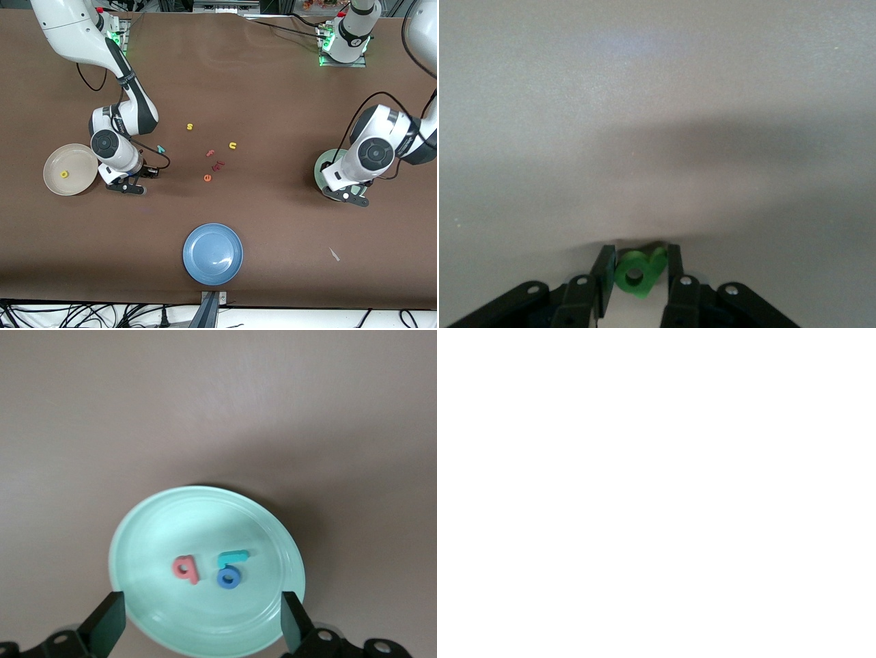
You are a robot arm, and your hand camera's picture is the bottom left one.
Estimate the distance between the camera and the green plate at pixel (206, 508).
~0.260 m.

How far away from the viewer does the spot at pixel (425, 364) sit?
~0.213 m.

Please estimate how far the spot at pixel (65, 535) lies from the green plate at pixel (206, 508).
~0.171 m.

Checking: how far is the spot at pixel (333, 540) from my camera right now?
~0.262 m.

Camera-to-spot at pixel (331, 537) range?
~0.261 m.

